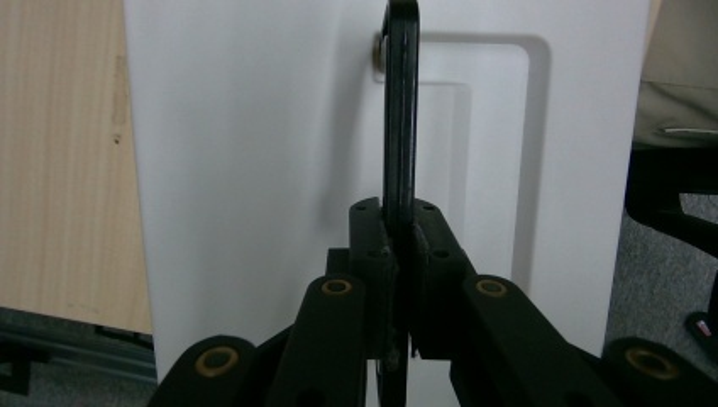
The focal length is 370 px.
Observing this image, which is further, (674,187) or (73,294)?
(674,187)

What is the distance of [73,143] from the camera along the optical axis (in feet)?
0.719

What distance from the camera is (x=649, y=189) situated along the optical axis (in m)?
0.399

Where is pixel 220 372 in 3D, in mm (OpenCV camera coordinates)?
(-21, 25, 55)

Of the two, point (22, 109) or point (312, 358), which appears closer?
point (312, 358)

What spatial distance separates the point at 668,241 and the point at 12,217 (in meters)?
1.161

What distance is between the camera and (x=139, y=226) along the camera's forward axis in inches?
8.88

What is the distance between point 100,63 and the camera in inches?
8.31

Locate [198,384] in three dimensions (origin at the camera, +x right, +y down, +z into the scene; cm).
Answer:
(-2.3, 2.6, 5.3)

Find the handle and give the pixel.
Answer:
(400, 102)

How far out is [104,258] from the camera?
9.06 inches

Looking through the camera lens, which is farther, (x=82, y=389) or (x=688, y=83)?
(x=82, y=389)

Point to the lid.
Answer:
(254, 170)

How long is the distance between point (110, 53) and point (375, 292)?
224mm

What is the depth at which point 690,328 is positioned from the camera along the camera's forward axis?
90.2 centimetres

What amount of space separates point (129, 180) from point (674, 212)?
0.536 m

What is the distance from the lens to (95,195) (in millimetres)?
224

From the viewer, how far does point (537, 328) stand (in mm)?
62

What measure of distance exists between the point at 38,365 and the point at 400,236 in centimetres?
128.2
